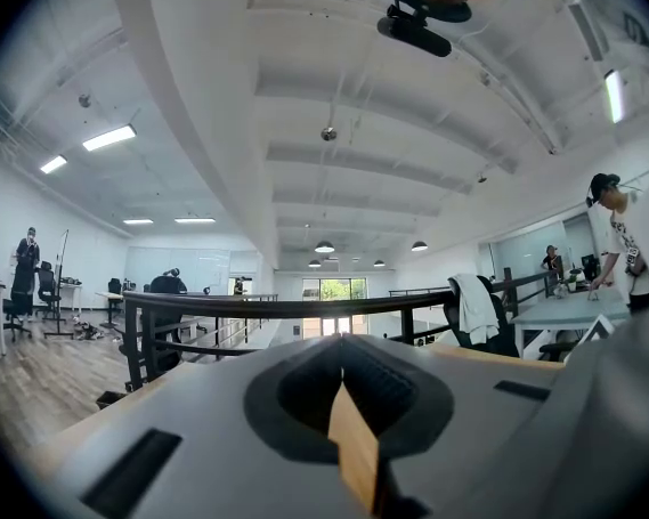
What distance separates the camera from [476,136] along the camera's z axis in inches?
79.86

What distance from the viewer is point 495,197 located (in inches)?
124.74

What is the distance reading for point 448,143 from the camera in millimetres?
2268

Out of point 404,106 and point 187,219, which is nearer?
point 404,106

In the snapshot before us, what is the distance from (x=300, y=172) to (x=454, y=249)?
5156mm

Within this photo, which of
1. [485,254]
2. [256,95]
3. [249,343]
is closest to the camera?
[256,95]

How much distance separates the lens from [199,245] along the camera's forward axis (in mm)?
4669

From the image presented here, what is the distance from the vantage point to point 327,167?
332.6cm

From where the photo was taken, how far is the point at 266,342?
3.692 metres

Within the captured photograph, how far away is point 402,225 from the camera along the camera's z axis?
559.8 centimetres

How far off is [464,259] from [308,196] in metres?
5.133

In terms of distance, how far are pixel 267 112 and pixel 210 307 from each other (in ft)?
9.301

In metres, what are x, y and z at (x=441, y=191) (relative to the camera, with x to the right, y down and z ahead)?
(3.234, -1.867, 3.903)

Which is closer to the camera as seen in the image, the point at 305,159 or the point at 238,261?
the point at 305,159

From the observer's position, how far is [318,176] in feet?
12.036

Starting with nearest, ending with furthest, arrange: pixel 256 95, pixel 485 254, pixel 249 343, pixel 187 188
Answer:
pixel 256 95 → pixel 249 343 → pixel 187 188 → pixel 485 254

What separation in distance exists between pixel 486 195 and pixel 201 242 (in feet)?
27.755

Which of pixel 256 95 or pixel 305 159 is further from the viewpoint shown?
pixel 305 159

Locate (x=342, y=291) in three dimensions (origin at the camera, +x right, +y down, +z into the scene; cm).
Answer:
(63.7, 113.9, 602.2)

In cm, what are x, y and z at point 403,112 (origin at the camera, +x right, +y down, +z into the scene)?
(117.7, -224.9, 193.3)

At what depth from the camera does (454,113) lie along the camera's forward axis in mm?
1730

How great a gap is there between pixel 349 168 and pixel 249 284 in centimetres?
419.1

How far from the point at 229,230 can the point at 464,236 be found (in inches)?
277.13
